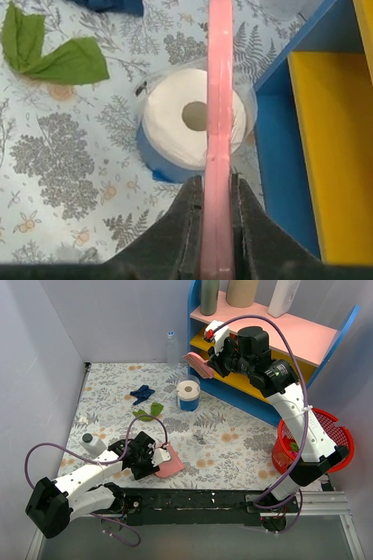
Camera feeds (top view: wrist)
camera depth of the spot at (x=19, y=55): 55 cm
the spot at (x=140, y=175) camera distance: 55 cm
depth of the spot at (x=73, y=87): 56 cm
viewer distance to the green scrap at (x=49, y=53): 55 cm
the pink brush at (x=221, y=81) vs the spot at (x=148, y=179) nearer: the pink brush at (x=221, y=81)
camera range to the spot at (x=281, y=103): 60 cm
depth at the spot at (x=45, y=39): 57 cm
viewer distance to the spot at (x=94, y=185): 54 cm
